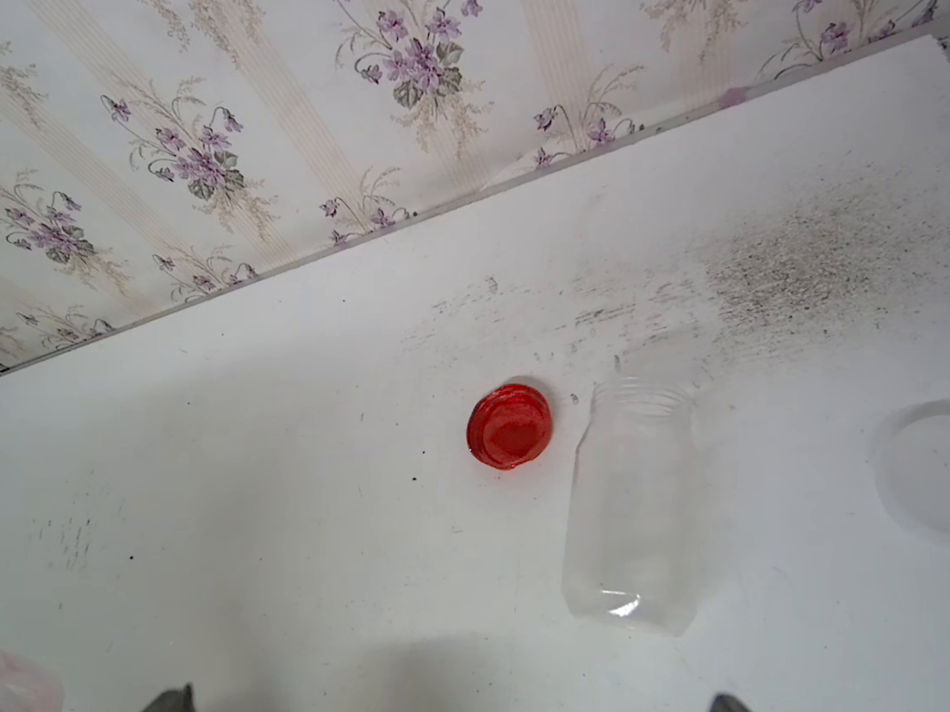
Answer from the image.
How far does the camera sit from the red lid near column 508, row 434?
44.0 centimeters.

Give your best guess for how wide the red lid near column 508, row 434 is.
6.6 centimeters.

